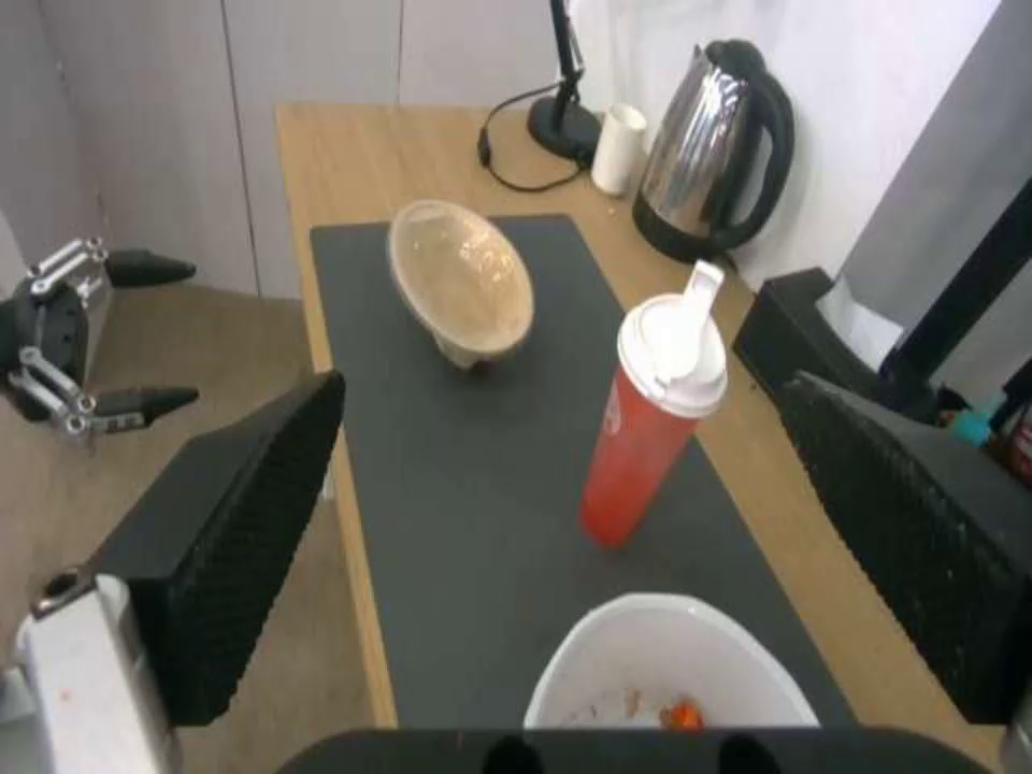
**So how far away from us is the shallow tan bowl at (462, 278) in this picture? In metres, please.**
About 0.648 m from the camera.

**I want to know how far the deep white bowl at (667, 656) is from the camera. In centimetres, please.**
Around 41.5 cm.

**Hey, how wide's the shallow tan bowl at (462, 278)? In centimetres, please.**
Close to 20.7 cm.

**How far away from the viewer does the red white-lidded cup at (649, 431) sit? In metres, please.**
0.412 m from the camera.

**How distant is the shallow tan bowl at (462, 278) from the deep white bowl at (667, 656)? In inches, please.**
15.7 in

